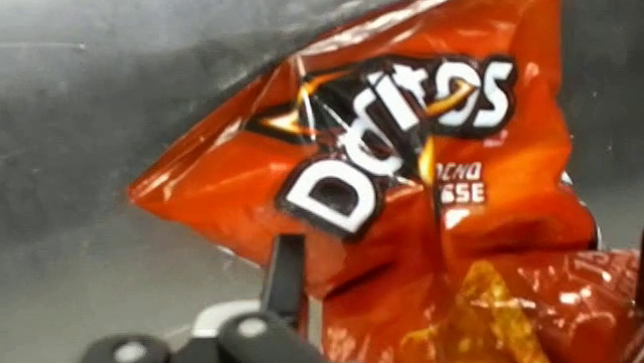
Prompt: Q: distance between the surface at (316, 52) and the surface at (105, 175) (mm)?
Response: 74

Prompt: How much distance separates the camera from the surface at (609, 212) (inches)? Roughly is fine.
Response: 10

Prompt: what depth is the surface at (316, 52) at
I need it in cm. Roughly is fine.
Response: 19

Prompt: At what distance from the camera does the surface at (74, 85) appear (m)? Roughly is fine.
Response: 0.20

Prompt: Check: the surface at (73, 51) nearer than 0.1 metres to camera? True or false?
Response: False.

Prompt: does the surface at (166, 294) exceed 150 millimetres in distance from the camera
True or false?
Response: True.

